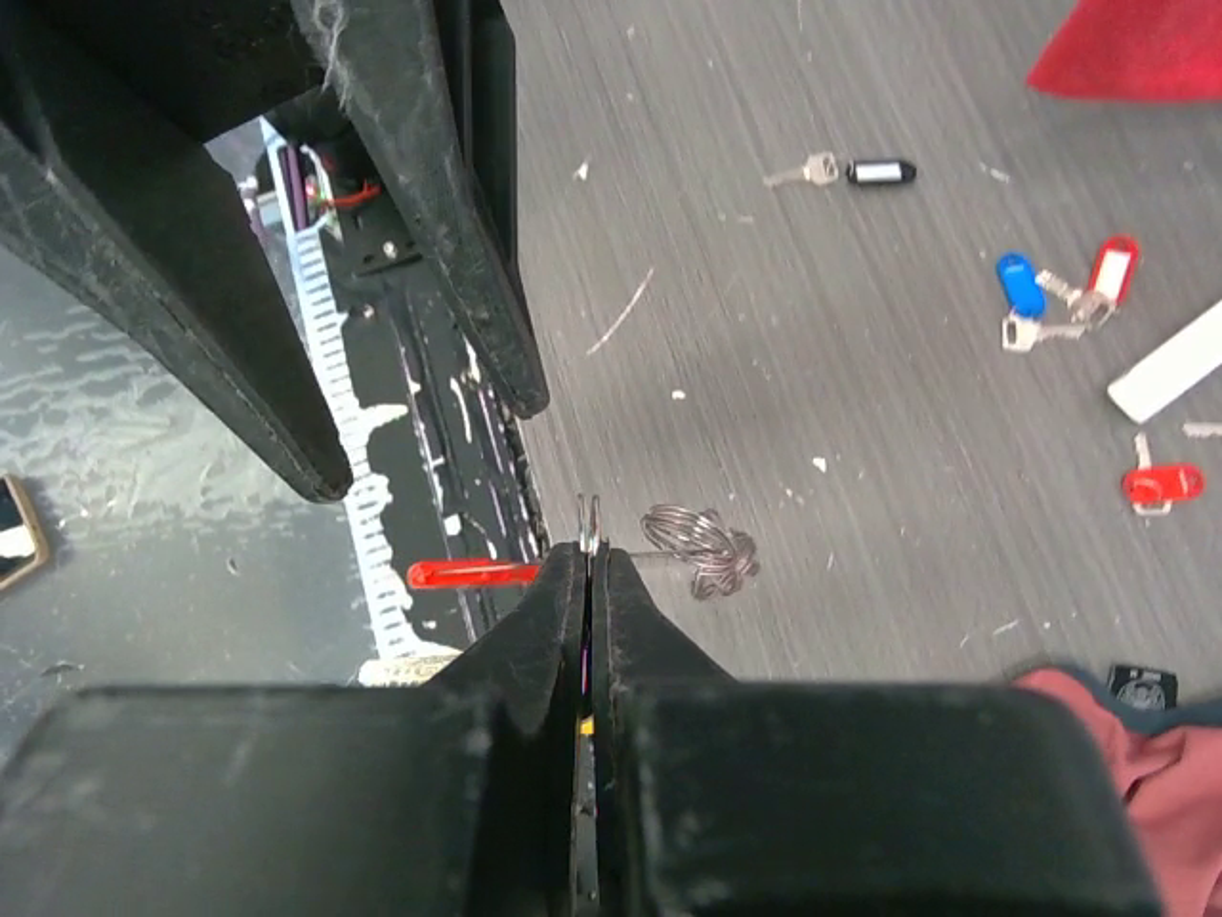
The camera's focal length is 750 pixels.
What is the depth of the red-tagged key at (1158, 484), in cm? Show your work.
Real size ≈ 4.9 cm
Opposite edges: (1123, 488), (1203, 480)
Size in the image = √((1203 − 1123)² + (488 − 480)²) = 80 px
Distance = focal length × real size / size in the image = 750 × 4.9 / 80 = 45.9 cm
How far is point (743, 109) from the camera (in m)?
0.552
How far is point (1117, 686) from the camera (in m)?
0.450
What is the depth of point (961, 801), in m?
0.031
